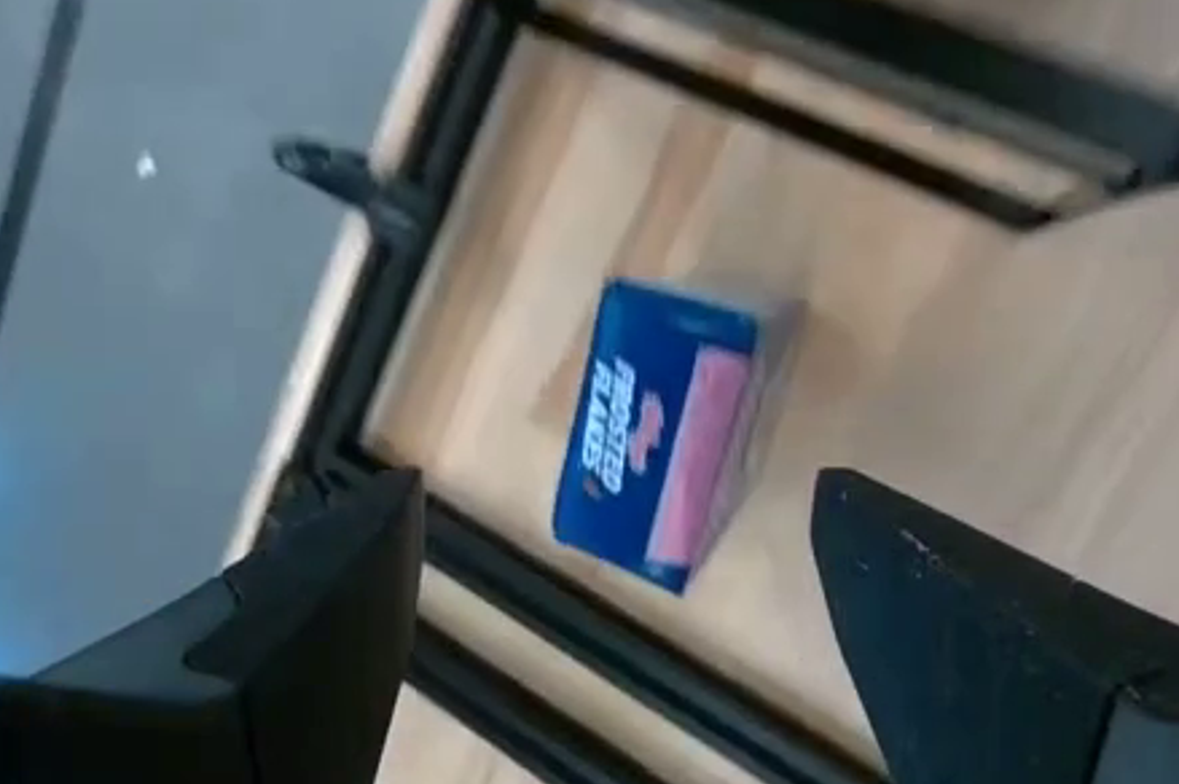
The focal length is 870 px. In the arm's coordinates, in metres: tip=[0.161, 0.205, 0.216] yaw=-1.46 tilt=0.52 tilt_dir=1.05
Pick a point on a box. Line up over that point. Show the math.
Box: at (686, 355)
Going straight down, the gripper lands at: (843, 383)
Offset right in the image: about -0.021 m
Offset up in the image: about 0.015 m
Image right, in the arm's axes = (cos(yaw), sin(yaw)) = (cos(-1.46), sin(-1.46)) = (0.111, -0.994)
Image up, in the arm's axes = (-sin(yaw), cos(yaw)) = (0.994, 0.111)
Move = offset right * image right + offset up * image up = -0.021 * (0.111, -0.994) + 0.015 * (0.994, 0.111) = (0.013, 0.023) m
Target = tip + move = (0.161, 0.205) + (0.013, 0.023) = (0.174, 0.228) m
Distance to move = sqrt(0.013^2 + 0.023^2) = 0.026 m
Lined up to begin with (within 0.02 m)? 0.026 >= 0.02, so no
